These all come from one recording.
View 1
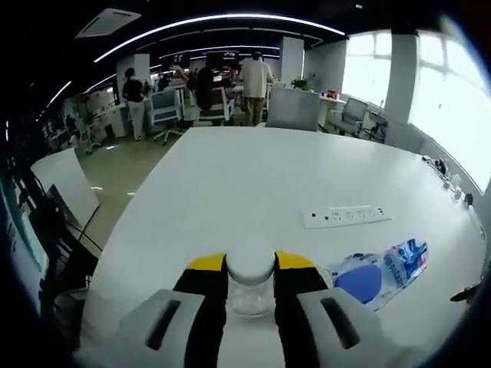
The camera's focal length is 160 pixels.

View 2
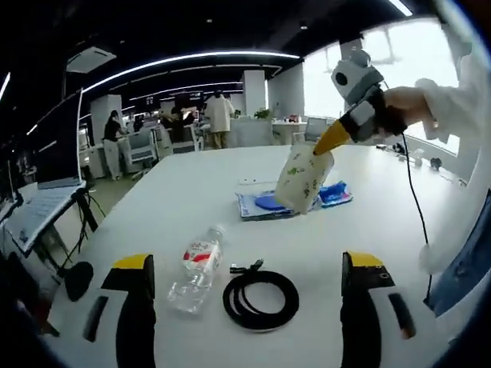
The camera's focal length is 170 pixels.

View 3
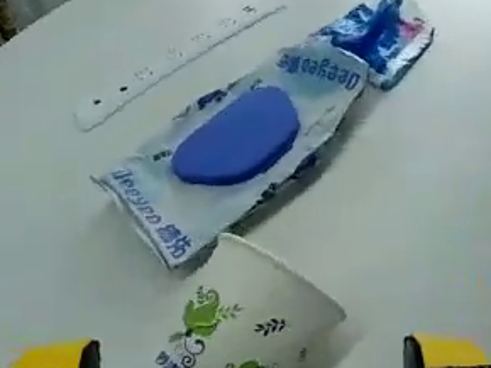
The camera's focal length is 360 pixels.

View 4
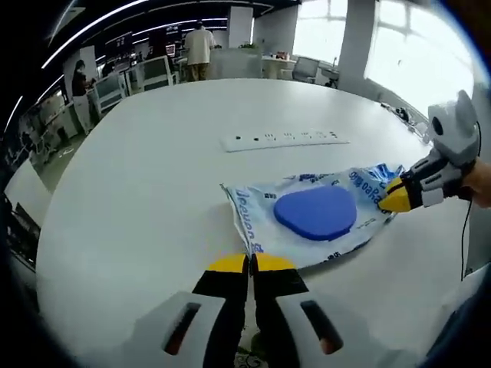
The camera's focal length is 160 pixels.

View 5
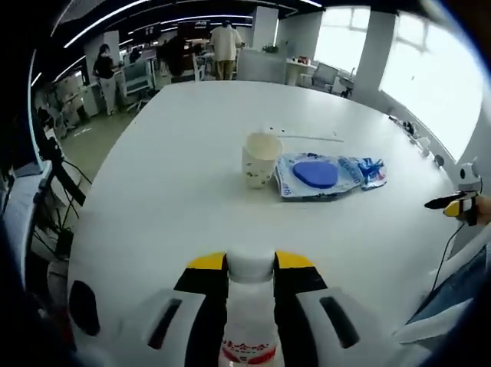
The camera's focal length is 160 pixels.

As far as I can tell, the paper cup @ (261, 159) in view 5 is 23.3 cm from the camera.
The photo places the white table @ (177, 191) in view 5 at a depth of 27.1 cm.
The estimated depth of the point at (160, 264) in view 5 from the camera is 18.4 cm.
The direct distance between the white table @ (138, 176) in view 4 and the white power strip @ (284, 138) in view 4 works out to 26.9 cm.
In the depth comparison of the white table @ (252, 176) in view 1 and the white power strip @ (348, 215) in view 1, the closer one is the white power strip.
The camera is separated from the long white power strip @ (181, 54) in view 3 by 39.1 cm.
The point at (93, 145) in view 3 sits 32.3 cm from the camera.
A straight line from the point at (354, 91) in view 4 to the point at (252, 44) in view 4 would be 257.8 cm long.
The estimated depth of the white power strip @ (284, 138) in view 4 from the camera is 30.2 cm.
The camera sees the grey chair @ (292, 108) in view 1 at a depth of 133.8 cm.
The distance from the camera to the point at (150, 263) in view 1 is 23.2 cm.
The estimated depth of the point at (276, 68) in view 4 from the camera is 266.4 cm.
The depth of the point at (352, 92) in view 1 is 292.2 cm.
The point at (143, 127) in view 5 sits 41.0 cm from the camera.
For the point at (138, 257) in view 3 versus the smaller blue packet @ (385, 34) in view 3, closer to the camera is the point at (138, 257) in view 3.
